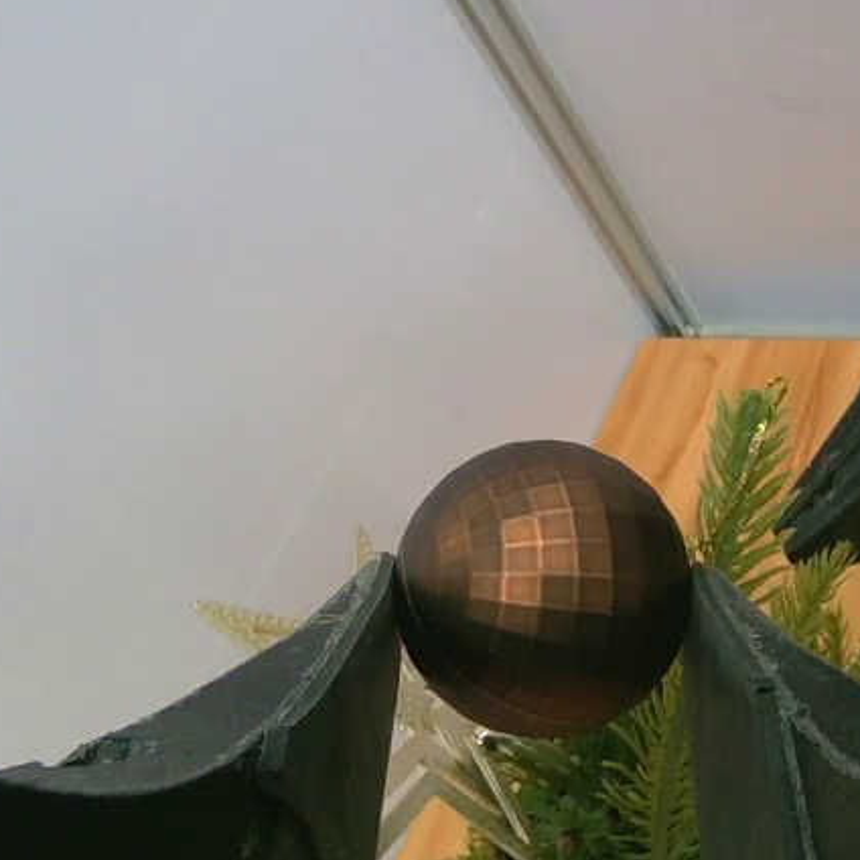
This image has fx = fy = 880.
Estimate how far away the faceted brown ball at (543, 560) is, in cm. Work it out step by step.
Physical size ~ 4.5 cm
Edges: (537, 441), (553, 736)
Size in pixels = sqrt((553 - 537)**2 + (736 - 441)**2) = 295 px
Distance from the camera = focal length * physical size / size in pixels = 880 * 4.5 / 295 = 13.4 cm
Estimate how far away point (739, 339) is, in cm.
80.4
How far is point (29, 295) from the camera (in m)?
0.453
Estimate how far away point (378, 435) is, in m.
0.636
